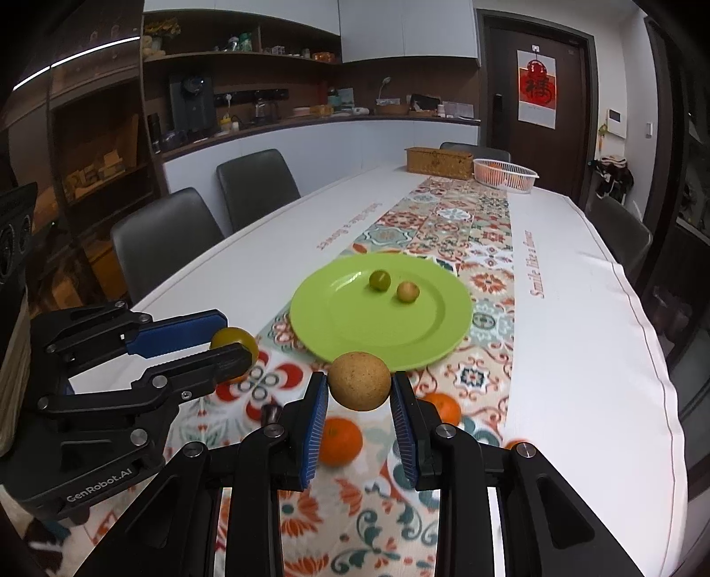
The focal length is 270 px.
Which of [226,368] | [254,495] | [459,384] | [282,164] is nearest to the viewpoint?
[254,495]

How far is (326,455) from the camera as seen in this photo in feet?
0.589

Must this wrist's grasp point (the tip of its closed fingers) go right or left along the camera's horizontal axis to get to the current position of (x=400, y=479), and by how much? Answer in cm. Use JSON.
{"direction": "right", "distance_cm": 3.1}

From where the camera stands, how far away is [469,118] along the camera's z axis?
1.586 meters

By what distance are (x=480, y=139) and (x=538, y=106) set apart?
73.2 cm

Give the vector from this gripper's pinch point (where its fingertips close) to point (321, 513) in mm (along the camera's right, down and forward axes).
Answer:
(-29, 120, 32)

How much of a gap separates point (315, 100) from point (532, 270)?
2.279 metres

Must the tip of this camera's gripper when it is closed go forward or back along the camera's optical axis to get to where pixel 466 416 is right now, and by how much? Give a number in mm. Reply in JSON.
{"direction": "forward", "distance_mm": 90}

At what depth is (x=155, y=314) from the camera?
365 millimetres

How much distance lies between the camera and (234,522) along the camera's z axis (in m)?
0.041

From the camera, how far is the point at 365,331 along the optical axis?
0.307 metres

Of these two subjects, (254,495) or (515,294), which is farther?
(515,294)

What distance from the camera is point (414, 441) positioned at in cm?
7.4

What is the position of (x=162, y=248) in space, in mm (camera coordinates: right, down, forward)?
(-639, -185, 709)

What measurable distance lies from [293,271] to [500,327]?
31.5 centimetres

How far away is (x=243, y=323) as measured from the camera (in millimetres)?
337

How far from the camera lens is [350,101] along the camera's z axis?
1894 mm

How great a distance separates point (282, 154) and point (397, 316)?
1.281 m

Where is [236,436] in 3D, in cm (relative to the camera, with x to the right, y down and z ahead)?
(-11.3, 12.0, 21.4)

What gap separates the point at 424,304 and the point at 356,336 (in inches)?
3.88

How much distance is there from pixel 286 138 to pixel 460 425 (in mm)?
1478

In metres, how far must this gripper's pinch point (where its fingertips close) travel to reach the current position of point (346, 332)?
0.179

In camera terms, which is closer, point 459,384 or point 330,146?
point 459,384

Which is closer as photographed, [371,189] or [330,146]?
[371,189]

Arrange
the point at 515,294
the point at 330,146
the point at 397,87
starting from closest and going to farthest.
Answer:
the point at 515,294 → the point at 330,146 → the point at 397,87

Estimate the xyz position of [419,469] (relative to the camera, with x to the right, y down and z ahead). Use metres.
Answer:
(0.016, 0.045, 0.064)

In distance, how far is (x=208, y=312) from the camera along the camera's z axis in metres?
0.137
